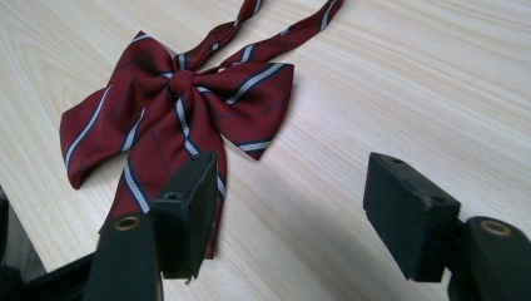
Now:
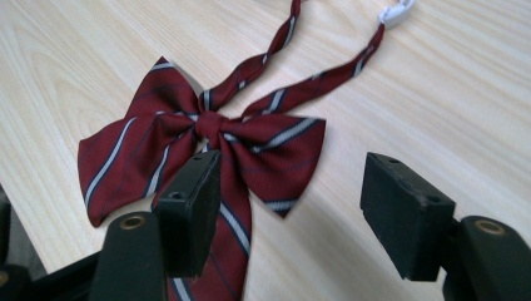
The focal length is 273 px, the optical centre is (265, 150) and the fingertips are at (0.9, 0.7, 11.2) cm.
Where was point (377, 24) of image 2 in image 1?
out of view
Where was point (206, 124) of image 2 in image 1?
[179, 80]
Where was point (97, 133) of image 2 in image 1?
[79, 104]
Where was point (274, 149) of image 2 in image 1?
[245, 96]
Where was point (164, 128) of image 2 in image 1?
[141, 89]
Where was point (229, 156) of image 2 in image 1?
[203, 106]
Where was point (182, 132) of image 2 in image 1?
[158, 92]
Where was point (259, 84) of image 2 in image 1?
[232, 47]
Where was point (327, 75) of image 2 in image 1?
[295, 29]
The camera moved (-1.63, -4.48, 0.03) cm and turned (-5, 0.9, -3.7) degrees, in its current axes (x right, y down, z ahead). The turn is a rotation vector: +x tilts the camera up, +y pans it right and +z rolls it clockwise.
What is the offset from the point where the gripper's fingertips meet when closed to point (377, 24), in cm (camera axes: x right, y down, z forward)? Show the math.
In image 1: out of view, so can't triangulate
Depth ≈ 17.8 cm
Right of the camera = (x - centre x) * depth / focal length = (377 - 265) * 17.8 / 273 = 7.3 cm
Down from the camera = (y - centre y) * depth / focal length = (24 - 150) * 17.8 / 273 = -8.2 cm
From the fingertips = (right, down, depth) - fingertips = (7.3, -8.2, 17.8) - (0.9, 0.7, 11.2) = (6.4, -8.9, 6.6) cm
If I closed now, would that point be between the fingertips? no
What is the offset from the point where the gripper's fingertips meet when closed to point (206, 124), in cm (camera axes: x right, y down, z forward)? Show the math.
In image 1: (179, 80)
Lens distortion: small
Corrected for the turn = (179, 80) rotated by (5, -0.9, 3.7) degrees = (177, 48)
Parallax in y = 48 - 124 = -76 px
Pixels from centre = 48 - 150 = -102 px
Depth = (focal length * move down - pixels from centre * move ahead) / parallax = (273 * (-4.48) - (-102) * 0.03) / (-76) = (-1223.04 - (-3.06)) / (-76) = -1219.98 / (-76) = 16.1 cm
Right of the camera = (x - centre x) * depth / focal length = (206 - 265) * 16.1 / 273 = -3.5 cm
Down from the camera = (y - centre y) * depth / focal length = (124 - 150) * 16.1 / 273 = -1.5 cm
From the fingertips = (right, down, depth) - fingertips = (-3.5, -1.5, 16.1) - (0.9, 0.7, 11.2) = (-4.4, -2.2, 4.9) cm
If I closed now, would that point be between the fingertips? no
